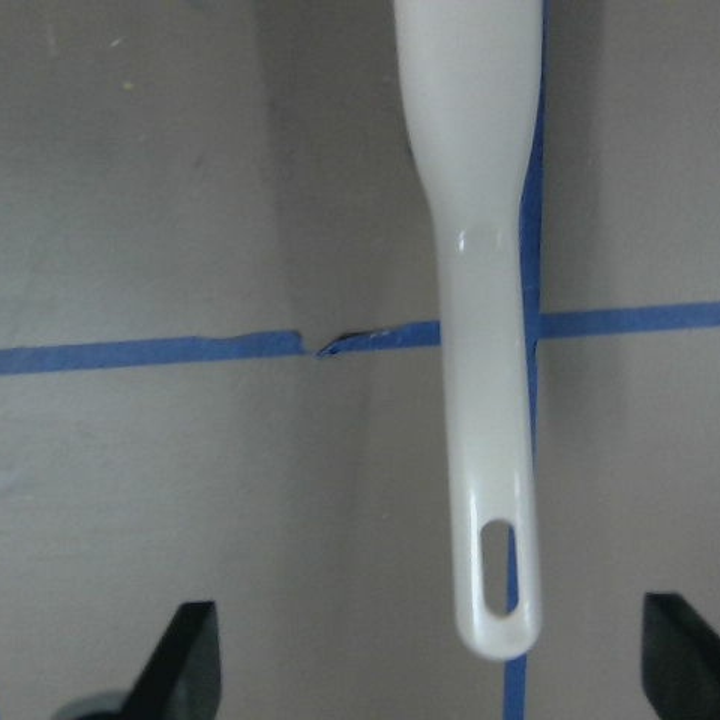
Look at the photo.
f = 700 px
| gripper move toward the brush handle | Right by 1.2 cm; up by 13.5 cm; forward by 3.4 cm. |
